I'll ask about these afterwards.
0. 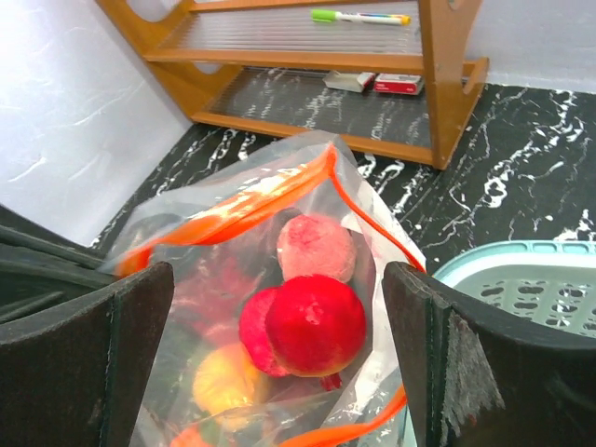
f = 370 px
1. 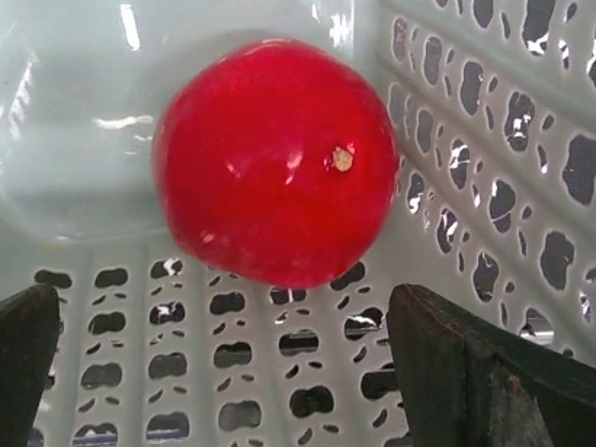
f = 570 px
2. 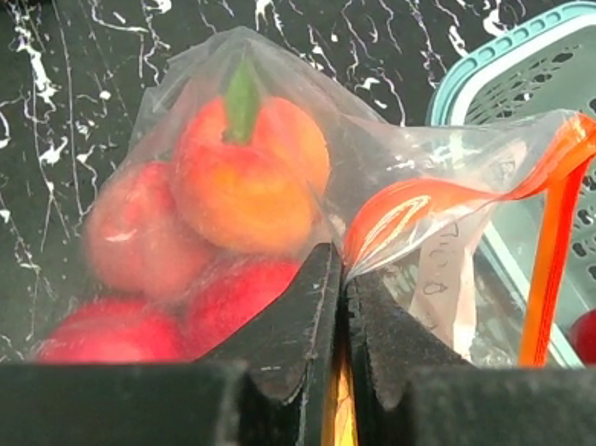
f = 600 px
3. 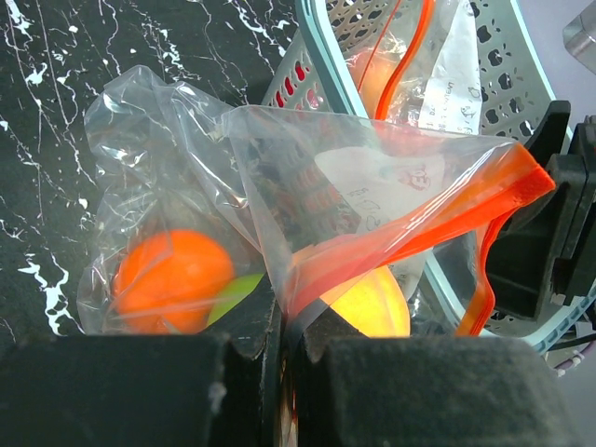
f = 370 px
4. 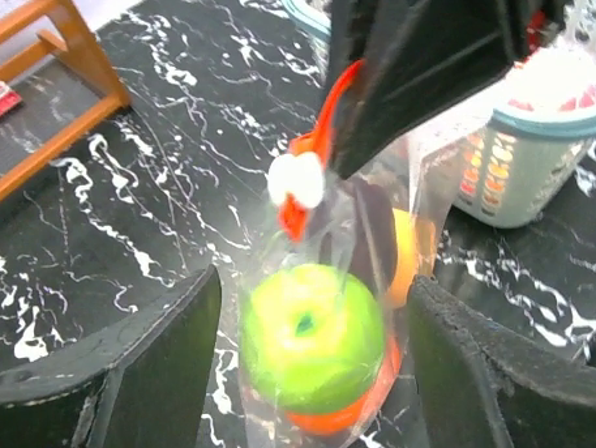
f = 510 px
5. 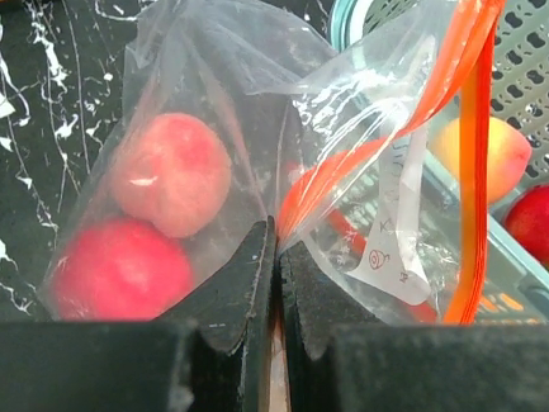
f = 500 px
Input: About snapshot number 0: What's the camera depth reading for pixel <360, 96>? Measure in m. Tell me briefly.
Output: Measured from the camera, pixel <360, 96> is 0.598 m away.
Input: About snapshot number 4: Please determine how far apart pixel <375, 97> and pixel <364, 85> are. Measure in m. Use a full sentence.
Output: Pixel <364, 85> lies at a distance from pixel <375, 97> of about 0.005 m.
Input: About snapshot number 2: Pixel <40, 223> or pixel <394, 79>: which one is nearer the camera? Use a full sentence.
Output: Comparing pixel <40, 223> and pixel <394, 79>, the smaller distance from the camera belongs to pixel <40, 223>.
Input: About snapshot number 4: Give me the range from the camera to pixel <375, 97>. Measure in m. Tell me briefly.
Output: The scene depth at pixel <375, 97> is 0.173 m.
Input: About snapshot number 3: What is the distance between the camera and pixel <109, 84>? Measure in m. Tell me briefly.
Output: From the lens, pixel <109, 84> is about 0.314 m away.
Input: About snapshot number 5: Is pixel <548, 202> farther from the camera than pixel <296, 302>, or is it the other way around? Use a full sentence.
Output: Between pixel <548, 202> and pixel <296, 302>, the more distant from the lens is pixel <548, 202>.
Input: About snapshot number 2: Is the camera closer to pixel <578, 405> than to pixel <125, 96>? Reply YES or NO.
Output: YES
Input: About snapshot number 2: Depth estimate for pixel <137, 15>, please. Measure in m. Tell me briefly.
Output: Pixel <137, 15> sits 0.443 m from the camera.
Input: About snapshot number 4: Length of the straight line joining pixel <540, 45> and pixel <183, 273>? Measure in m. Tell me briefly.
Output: The distance of pixel <540, 45> from pixel <183, 273> is about 0.382 m.
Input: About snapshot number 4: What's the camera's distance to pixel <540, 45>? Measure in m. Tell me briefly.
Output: The camera sees pixel <540, 45> at a depth of 0.182 m.
